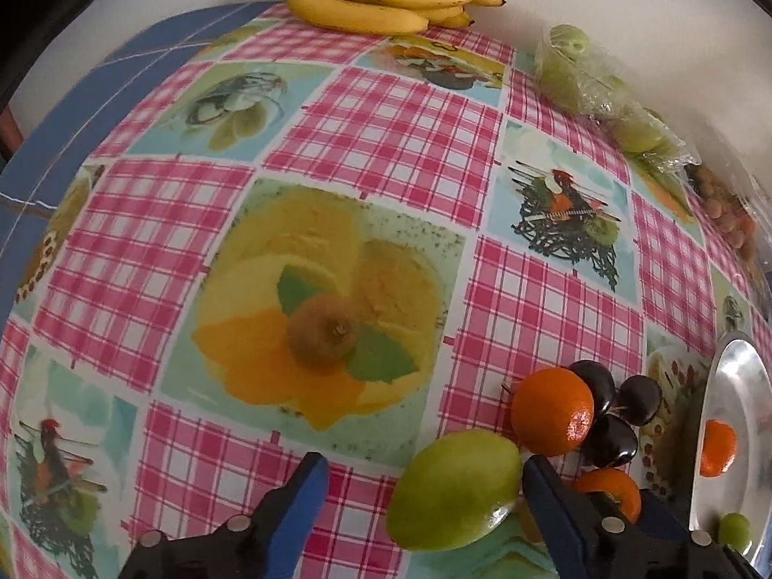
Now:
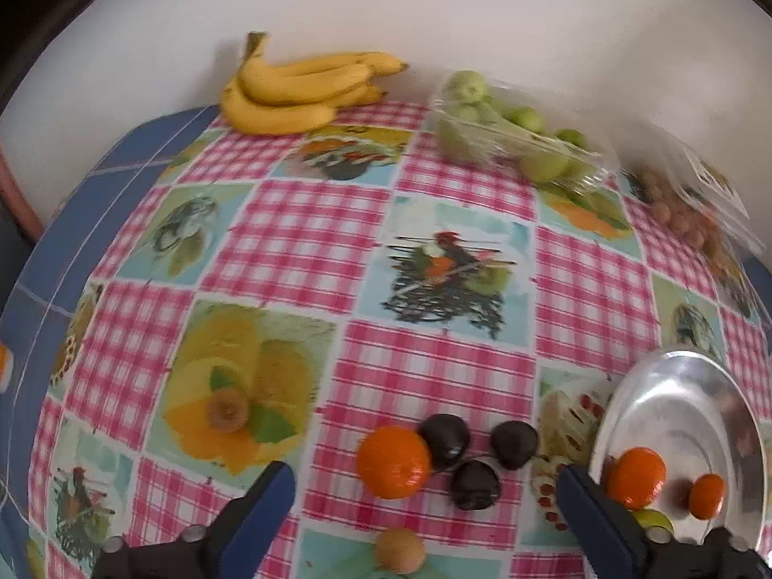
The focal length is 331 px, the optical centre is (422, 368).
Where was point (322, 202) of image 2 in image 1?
[426, 103]
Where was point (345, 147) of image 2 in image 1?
[438, 59]
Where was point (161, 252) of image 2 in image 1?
[199, 124]
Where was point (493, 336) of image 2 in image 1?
[612, 287]
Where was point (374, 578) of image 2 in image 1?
[504, 552]
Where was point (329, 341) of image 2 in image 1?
[457, 256]
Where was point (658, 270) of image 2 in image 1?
[714, 260]
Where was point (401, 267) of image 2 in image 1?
[524, 193]
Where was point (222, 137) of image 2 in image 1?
[279, 26]
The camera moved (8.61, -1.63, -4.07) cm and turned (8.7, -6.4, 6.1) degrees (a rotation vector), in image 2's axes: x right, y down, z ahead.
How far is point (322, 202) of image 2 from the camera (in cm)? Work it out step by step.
Match in image 1: (426, 103)
Lens distortion: too large to triangulate
Depth by eye ≈ 23.4 cm
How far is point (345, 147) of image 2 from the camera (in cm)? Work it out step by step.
Match in image 1: (438, 59)
Lens distortion: too large to triangulate
Depth by eye ≈ 26.7 cm
